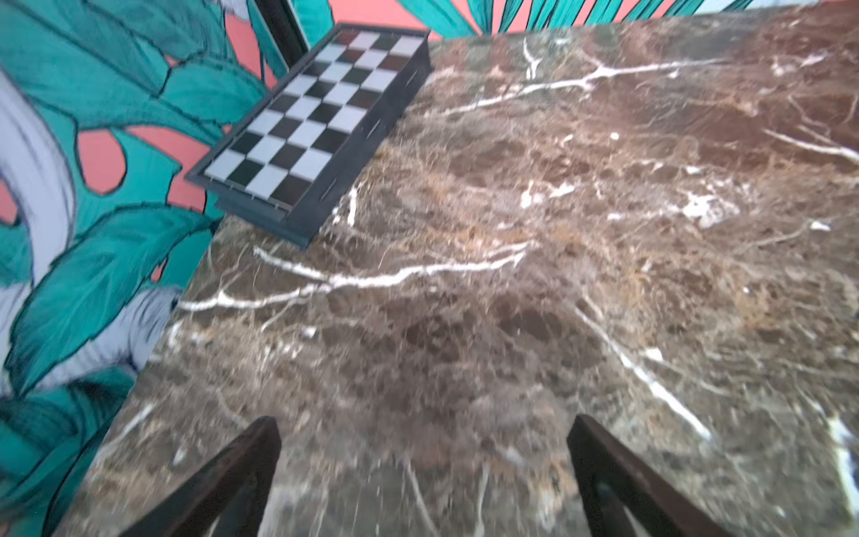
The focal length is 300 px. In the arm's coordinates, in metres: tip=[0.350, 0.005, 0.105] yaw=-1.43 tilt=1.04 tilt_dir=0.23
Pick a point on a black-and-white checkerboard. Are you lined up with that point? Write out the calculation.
Black-and-white checkerboard: at (275, 157)
Where the gripper would land if lowered vertically: (449, 448)
Gap right in the image ≈ -0.132 m
Gap up in the image ≈ 0.200 m
Image right, in the arm's axes = (cos(yaw), sin(yaw)) = (cos(-1.43), sin(-1.43)) = (0.140, -0.990)
Image up, in the arm's axes = (-sin(yaw), cos(yaw)) = (0.990, 0.140)
Move = gap right × image right + gap up × image up = -0.132 × (0.140, -0.990) + 0.200 × (0.990, 0.140) = (0.180, 0.159) m
New position = tip + move = (0.350, 0.005) + (0.180, 0.159) = (0.530, 0.164) m
Distance to move = √(0.180² + 0.159²) = 0.240 m
Lined up (within 0.02 m)? 0.240 ≥ 0.02, so no
